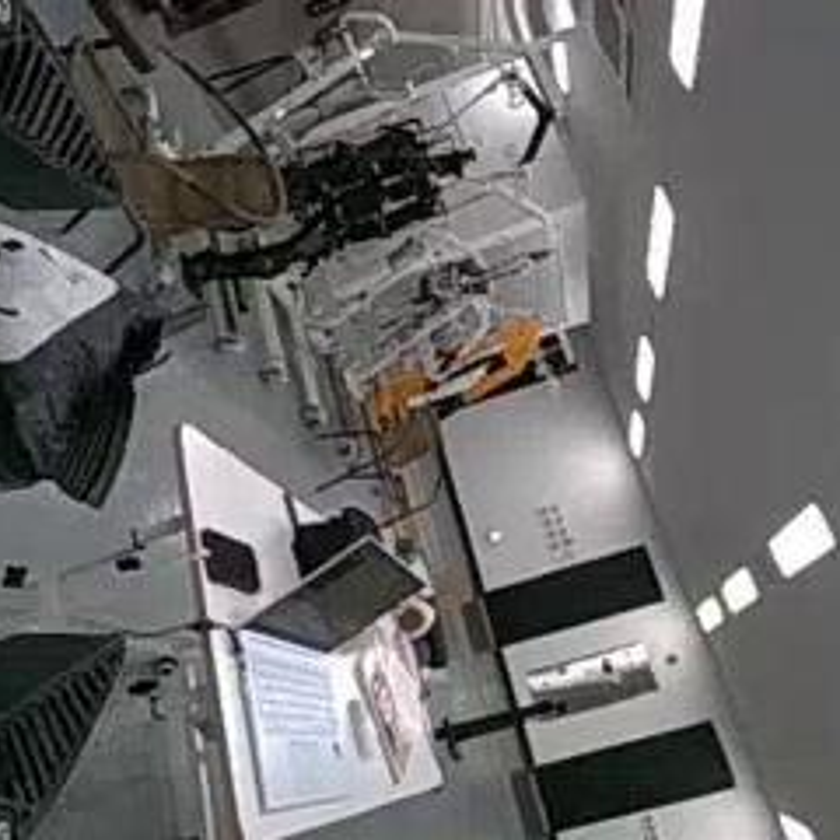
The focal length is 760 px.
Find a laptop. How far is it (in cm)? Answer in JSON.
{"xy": [292, 638], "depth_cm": 122.1}
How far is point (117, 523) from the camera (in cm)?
224.9
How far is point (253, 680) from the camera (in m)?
1.056
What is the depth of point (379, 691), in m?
1.610
